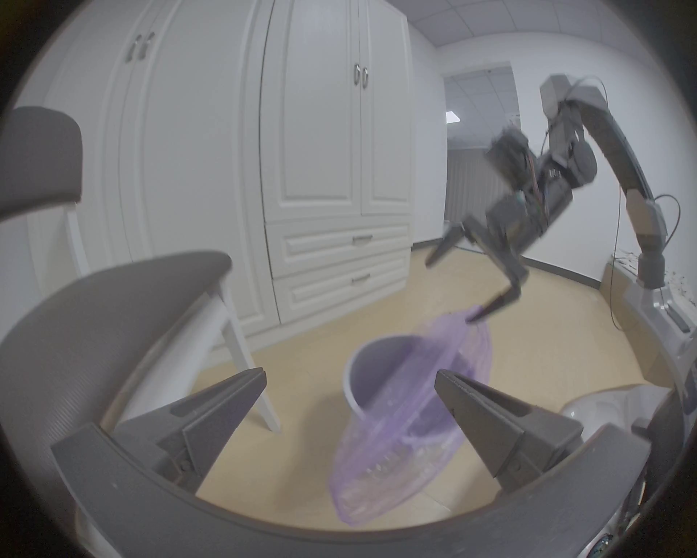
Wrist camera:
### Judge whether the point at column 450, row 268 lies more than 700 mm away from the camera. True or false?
true

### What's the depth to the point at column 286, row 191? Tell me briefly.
It's about 546 mm away.

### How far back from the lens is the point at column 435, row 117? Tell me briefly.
Depth: 1629 mm.

